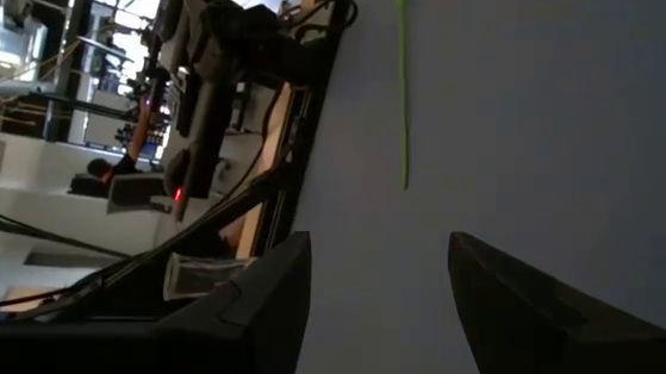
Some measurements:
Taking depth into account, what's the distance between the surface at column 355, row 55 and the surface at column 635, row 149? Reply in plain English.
31.0 centimeters or so.
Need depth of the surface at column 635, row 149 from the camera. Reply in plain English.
17.7 centimeters, roughly.
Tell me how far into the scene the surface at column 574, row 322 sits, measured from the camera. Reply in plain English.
5.9 centimeters, roughly.
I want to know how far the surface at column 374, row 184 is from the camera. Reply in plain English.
It's 35.8 centimeters away.
